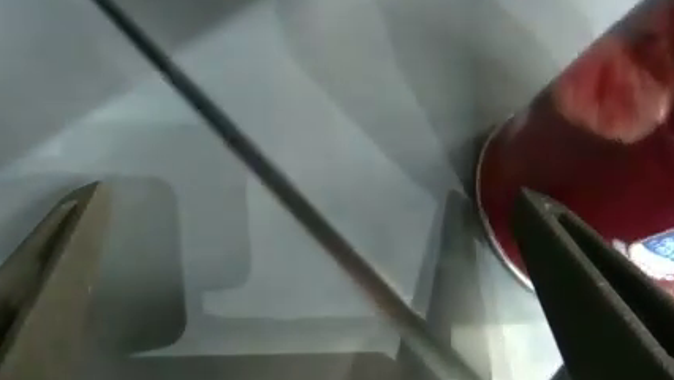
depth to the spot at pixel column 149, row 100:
15.1 cm
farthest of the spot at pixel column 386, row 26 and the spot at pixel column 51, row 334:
the spot at pixel column 386, row 26
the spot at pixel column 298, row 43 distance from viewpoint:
17.1 cm
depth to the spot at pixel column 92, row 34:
15.5 cm
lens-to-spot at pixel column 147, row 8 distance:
16.3 cm
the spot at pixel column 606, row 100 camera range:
11.4 cm
